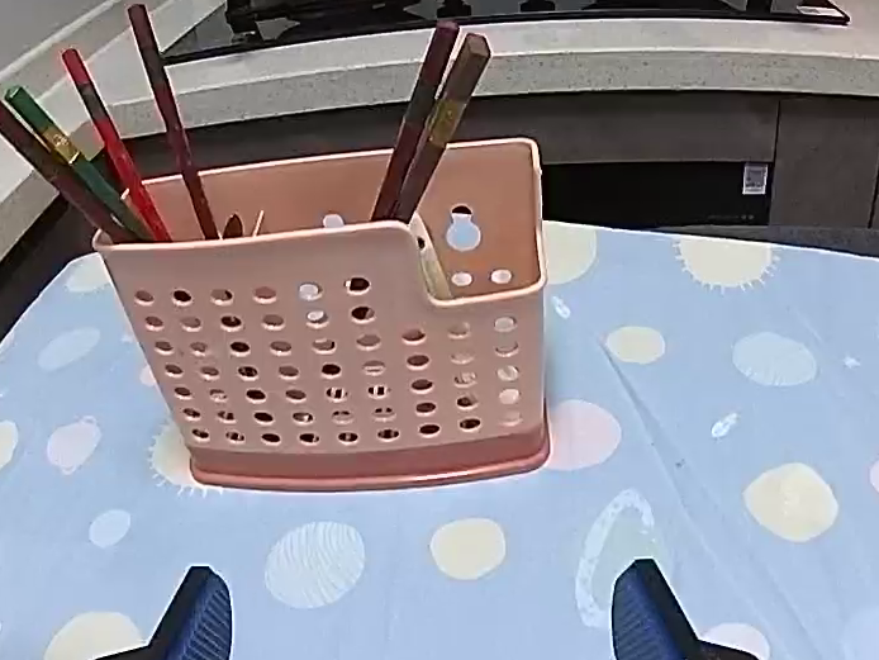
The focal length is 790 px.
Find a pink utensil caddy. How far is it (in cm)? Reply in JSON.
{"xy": [307, 362], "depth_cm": 33.4}
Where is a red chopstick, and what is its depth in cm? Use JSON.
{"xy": [75, 65], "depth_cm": 31.8}
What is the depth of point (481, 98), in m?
0.696
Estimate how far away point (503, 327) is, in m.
0.324
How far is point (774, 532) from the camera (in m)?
0.328
